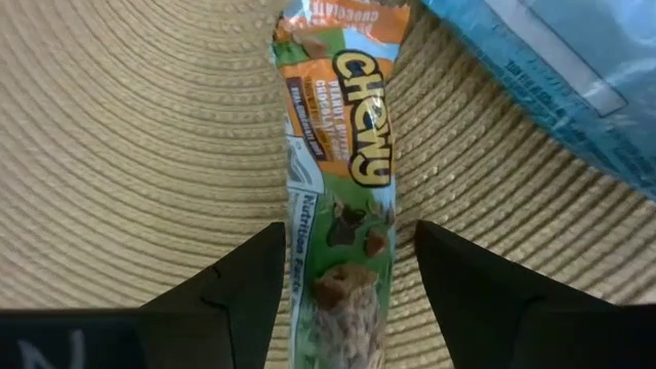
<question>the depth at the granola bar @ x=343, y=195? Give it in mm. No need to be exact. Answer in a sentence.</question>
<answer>The distance between the lens and the granola bar @ x=343, y=195 is 83 mm.</answer>
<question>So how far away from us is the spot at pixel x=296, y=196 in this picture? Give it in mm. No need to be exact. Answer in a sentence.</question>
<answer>The spot at pixel x=296, y=196 has a depth from the camera of 87 mm.</answer>
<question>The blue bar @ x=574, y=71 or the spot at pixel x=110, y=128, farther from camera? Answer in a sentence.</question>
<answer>Of the blue bar @ x=574, y=71 and the spot at pixel x=110, y=128, the one with the larger depth is the spot at pixel x=110, y=128.</answer>
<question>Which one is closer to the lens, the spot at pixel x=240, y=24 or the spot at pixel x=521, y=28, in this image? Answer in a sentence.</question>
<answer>Depth-wise, of the spot at pixel x=240, y=24 and the spot at pixel x=521, y=28, the nearer is the spot at pixel x=521, y=28.</answer>
